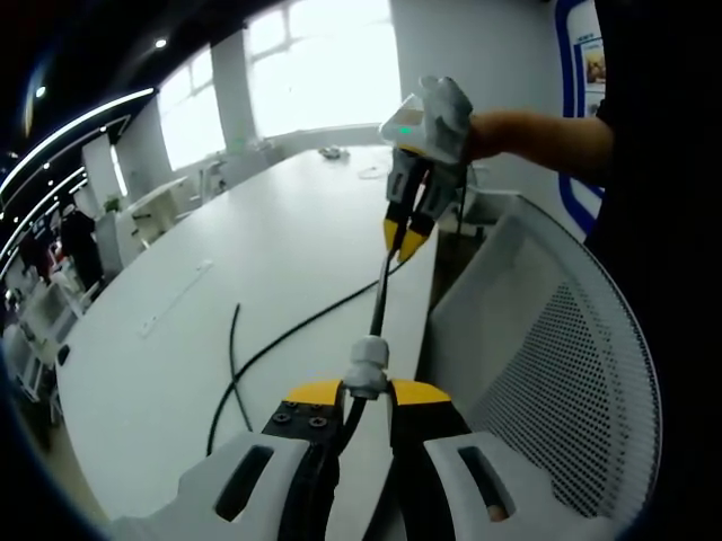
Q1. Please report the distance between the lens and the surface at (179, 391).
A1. It's roughly 27.9 cm from the lens.

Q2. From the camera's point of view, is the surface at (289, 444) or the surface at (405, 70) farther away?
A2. Looks like the surface at (405, 70).

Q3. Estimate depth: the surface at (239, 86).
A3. Its depth is about 188.3 cm.

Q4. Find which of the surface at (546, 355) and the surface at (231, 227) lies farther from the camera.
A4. The surface at (231, 227) is the farther one.

